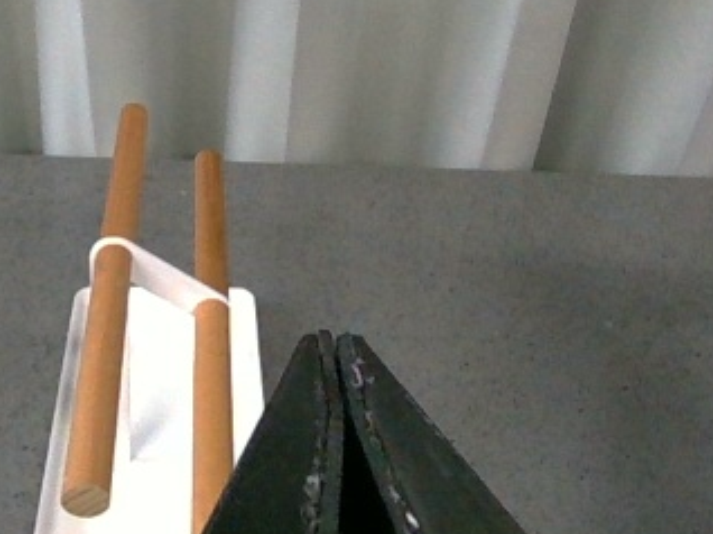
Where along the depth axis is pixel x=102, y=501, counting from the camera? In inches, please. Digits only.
10.5
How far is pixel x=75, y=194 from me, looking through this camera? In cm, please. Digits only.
63.0
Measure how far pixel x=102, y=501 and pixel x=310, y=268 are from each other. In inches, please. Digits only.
13.4
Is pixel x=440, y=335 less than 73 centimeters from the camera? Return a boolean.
True
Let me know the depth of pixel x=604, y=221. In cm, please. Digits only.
68.9
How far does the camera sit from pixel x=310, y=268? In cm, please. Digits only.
59.7
